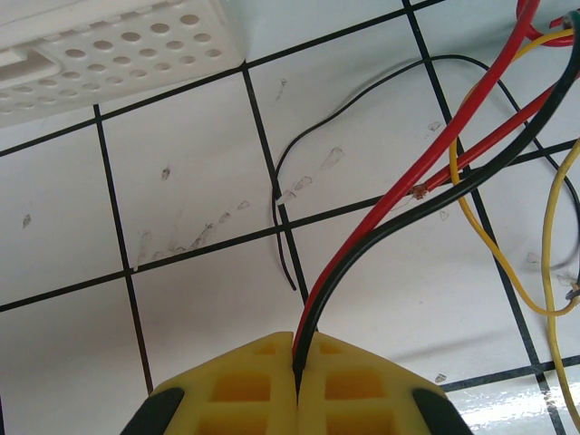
Would you say the spot at pixel [128, 29] lies more than 8 centimeters from where the camera is? yes
Is the spot at pixel [170, 369] in front of the spot at pixel [304, 396], as seen from the camera? no
Tell me the distance from the camera to the spot at pixel [508, 89]. Measure in centimeters. Use a full sentence. Looking through the camera, the spot at pixel [508, 89] is about 18.7 centimeters away.
From this vantage point, how far off is the spot at pixel [222, 135]? Measure in centimeters. Use a full sentence. The camera sees the spot at pixel [222, 135] at a depth of 21.2 centimeters.
Which is the more faraway one, the spot at pixel [572, 233] or the spot at pixel [154, 281]? Use a full sentence. Depth comparison of the spot at pixel [572, 233] and the spot at pixel [154, 281]: the farther is the spot at pixel [154, 281].
Compute the norm of the vector from the spot at pixel [572, 233] to the spot at pixel [128, 29]. Measure in centimeters. Use a full sentence. The estimated distance from the spot at pixel [128, 29] to the spot at pixel [572, 233] is 23.2 centimeters.
